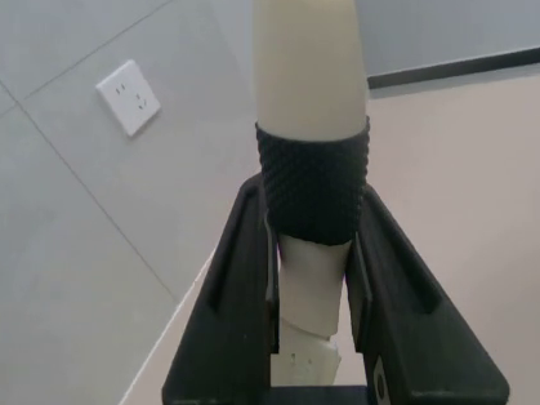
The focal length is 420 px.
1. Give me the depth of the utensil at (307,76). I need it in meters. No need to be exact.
About 0.07 m
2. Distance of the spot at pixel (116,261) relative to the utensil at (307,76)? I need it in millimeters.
About 553 mm
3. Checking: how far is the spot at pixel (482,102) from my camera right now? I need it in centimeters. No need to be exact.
About 82 cm
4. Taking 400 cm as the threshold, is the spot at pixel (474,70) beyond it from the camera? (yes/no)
No
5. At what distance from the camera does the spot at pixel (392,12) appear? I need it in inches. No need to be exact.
About 78 in
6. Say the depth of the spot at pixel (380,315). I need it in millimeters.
About 72 mm
